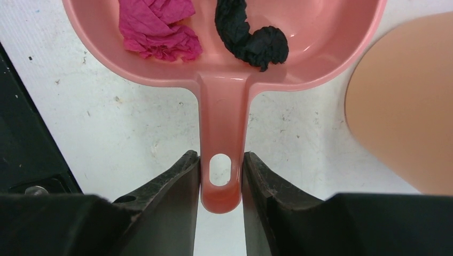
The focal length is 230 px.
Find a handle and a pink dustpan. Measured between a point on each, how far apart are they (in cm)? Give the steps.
Handle: pixel (224, 90), depth ≈ 11.9 cm
Pink dustpan: pixel (327, 26), depth ≈ 12.8 cm
Gap in the image plane ≈ 6.8 cm
Depth gap = 12.8 - 11.9 = 0.9 cm
Distance = √(gap in the image plane² + depth gap²) = √(6.8² + 0.9²) = 6.9 cm
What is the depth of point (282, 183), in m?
0.088
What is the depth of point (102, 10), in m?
0.113
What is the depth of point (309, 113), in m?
0.348
